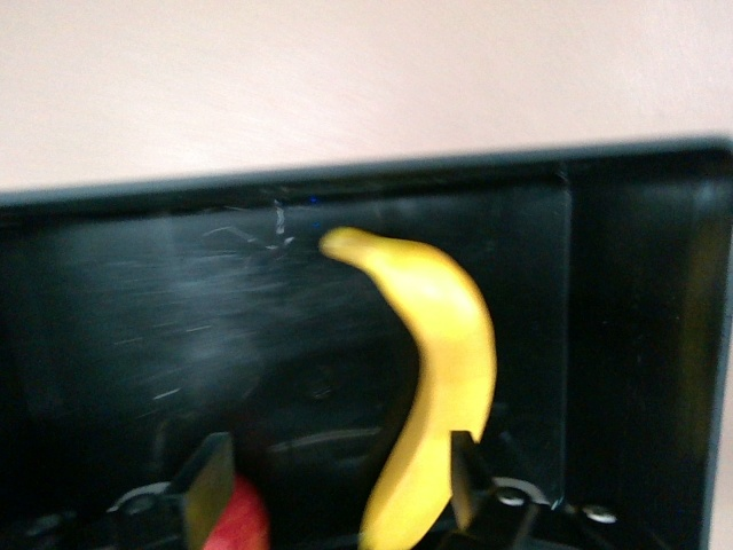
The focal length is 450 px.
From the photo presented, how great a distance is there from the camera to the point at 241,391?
9.89 inches

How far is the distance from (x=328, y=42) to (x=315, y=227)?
9.2 cm

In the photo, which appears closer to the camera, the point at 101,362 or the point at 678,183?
the point at 678,183

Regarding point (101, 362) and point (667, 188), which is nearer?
point (667, 188)

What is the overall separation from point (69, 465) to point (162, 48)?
23.0cm

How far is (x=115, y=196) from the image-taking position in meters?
0.165

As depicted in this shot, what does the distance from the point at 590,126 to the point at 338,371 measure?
0.642 feet

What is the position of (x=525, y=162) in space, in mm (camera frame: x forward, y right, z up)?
(173, 61, 46)

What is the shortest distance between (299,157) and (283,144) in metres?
0.010

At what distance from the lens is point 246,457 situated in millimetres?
260

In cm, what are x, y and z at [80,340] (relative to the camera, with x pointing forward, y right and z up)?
(23.5, -15.5, -3.3)

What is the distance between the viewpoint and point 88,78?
8.32 inches

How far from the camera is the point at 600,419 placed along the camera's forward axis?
24.8 centimetres

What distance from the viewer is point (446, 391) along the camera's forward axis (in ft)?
0.734

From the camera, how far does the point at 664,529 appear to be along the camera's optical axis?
21.6cm

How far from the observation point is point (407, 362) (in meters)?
0.261

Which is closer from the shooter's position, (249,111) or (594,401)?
(249,111)

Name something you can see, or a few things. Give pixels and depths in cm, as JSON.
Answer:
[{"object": "box floor", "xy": [136, 344], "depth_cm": 23.9}, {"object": "red apple", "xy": [243, 525], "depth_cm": 23.6}, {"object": "banana", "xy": [441, 368], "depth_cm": 22.2}]
